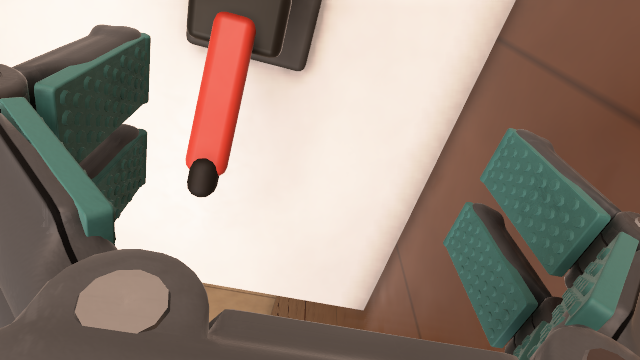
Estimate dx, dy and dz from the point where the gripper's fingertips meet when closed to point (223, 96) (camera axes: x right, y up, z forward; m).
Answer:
(-0.067, 0.050, 0.142)

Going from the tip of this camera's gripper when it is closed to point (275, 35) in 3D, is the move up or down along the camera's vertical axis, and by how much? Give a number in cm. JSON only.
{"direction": "up", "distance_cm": 9.5}

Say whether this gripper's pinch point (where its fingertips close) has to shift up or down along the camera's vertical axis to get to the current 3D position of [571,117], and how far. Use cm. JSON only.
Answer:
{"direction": "up", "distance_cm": 3.6}

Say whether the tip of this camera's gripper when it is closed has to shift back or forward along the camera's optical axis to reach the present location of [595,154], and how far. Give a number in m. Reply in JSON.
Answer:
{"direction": "forward", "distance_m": 0.116}

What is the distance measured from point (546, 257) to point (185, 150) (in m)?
0.423

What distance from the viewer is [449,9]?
37.8 centimetres

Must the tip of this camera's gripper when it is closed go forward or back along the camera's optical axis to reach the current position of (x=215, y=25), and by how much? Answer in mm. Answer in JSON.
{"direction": "forward", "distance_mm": 139}

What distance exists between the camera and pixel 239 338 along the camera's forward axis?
40 mm

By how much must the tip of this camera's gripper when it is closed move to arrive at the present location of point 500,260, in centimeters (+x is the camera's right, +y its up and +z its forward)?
(5.4, -3.2, -1.3)

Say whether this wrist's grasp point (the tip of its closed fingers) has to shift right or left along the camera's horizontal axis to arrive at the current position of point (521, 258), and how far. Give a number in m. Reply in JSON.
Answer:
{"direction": "right", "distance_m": 0.061}

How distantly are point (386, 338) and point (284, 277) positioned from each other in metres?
0.543

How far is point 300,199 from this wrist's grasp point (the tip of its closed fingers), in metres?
0.371

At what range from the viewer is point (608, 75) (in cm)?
24.8

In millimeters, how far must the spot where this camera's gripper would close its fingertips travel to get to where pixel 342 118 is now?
316

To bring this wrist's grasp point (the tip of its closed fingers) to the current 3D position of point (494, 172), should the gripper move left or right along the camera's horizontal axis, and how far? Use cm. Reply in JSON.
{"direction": "right", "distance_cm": 5.7}

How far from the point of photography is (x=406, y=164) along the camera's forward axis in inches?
18.54

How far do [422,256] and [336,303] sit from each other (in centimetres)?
20.6

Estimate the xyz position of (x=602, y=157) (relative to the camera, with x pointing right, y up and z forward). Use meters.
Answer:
(0.173, 0.014, 0.239)

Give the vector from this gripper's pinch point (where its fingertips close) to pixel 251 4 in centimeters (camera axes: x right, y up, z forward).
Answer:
(-4.7, 11.2, 13.8)

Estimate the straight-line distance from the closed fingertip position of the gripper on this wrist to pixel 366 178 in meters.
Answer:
0.357
